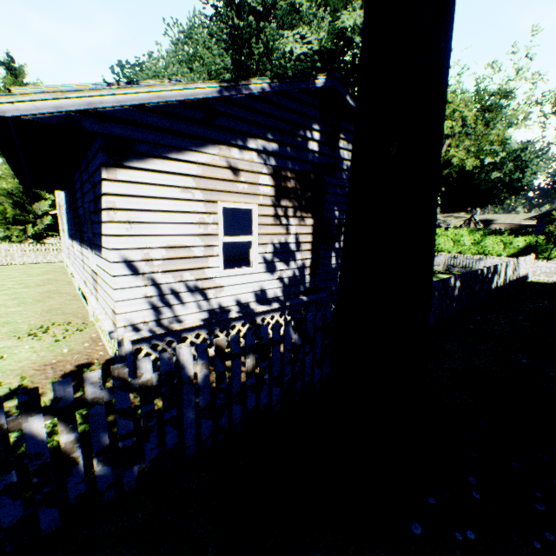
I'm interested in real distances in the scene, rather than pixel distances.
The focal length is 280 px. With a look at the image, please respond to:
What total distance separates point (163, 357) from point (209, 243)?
10.4ft

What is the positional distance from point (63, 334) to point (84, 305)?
11.1ft

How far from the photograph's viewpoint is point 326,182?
7.95 metres

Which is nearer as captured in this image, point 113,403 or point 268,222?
point 113,403

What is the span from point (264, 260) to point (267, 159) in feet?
7.84

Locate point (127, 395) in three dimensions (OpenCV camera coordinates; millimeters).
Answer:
(-1653, 1291, 3049)

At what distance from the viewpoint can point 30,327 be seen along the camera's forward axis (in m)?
8.59

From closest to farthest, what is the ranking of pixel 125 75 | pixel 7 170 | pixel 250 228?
pixel 250 228, pixel 125 75, pixel 7 170

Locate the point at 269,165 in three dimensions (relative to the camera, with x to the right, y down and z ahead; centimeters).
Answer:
(-20, -269, 664)

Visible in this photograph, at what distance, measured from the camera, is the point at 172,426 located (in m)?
3.44

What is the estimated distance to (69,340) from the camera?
298 inches

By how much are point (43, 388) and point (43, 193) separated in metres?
37.9

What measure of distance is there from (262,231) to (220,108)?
2.71m

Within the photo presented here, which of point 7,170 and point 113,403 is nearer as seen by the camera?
point 113,403

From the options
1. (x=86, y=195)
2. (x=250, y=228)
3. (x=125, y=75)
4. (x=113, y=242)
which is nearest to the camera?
(x=113, y=242)

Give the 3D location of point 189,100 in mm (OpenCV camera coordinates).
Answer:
(-1541, -3105, 4859)

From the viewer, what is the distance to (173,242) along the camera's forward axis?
5.46 meters

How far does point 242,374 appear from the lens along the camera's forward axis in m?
5.91

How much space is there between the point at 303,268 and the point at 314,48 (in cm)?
2252

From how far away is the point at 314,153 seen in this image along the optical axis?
7496mm

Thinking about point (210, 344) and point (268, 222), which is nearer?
point (268, 222)

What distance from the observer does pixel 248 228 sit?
18281 millimetres

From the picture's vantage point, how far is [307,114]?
7168 mm
